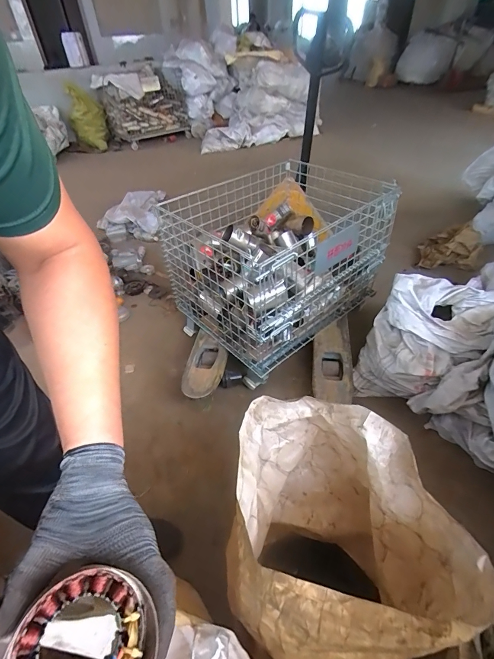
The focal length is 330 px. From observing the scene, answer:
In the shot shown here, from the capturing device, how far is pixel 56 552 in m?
0.256

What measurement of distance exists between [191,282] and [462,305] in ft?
3.334

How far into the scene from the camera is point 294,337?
1.329 meters

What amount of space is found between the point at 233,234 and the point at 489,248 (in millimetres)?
1878

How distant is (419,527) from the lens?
1.800ft

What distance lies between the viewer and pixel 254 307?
107.9 centimetres

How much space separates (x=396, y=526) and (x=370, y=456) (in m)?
0.125

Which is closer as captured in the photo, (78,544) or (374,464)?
(78,544)

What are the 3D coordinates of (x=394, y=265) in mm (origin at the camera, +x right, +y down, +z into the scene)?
(775, -338, 1740)

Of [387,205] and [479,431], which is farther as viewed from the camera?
[387,205]

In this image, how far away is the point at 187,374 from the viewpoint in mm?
1311

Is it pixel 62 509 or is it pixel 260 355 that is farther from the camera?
pixel 260 355

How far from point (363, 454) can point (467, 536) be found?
204 mm

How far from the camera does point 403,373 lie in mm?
1123

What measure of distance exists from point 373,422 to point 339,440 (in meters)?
0.137

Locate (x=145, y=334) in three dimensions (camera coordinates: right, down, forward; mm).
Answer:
(-505, 23, 1647)

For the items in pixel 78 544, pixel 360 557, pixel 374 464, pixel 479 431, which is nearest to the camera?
pixel 78 544

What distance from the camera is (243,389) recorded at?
140.3 cm

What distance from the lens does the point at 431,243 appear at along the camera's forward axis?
77.02 inches

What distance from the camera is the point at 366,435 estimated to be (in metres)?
0.571

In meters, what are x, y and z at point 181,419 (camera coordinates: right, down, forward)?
(-0.260, 0.354, 1.304)

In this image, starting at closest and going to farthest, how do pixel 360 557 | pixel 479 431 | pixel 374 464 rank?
pixel 374 464 → pixel 360 557 → pixel 479 431

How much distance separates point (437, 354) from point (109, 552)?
1.103 meters
